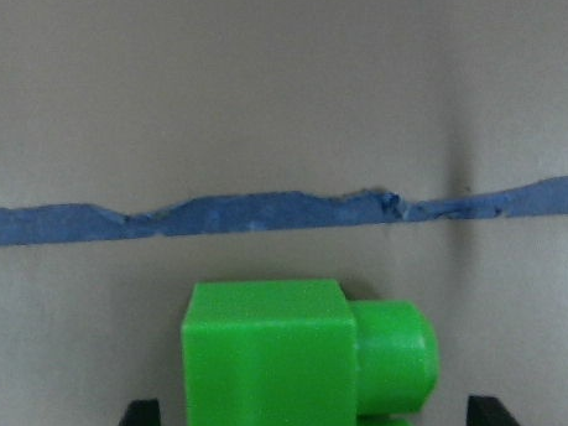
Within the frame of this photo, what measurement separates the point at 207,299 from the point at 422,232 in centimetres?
6.0

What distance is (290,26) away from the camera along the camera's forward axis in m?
0.144

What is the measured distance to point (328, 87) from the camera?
14.7 centimetres

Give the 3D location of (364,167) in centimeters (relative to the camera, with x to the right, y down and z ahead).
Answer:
(2.1, -1.2, 15.1)

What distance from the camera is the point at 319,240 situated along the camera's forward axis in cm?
15.4

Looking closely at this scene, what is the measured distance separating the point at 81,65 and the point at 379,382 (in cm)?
10.6

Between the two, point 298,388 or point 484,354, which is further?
point 484,354

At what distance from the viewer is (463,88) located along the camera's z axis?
0.489ft

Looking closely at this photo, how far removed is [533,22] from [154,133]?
10.1cm

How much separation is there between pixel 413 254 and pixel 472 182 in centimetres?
2.4

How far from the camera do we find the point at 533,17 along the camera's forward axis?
14.7 cm

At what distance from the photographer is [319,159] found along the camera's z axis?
0.150 metres

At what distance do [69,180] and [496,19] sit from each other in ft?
0.382

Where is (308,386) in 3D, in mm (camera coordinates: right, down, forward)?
(5, 38, 126)

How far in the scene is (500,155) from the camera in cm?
15.2

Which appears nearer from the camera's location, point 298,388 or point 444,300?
point 298,388

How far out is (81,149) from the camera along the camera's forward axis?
146 millimetres

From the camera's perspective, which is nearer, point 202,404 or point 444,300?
point 202,404

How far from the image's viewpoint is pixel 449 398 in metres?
0.163

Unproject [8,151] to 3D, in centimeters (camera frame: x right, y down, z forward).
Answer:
(-7.1, -1.6, 14.6)

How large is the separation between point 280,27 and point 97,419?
11.6 centimetres
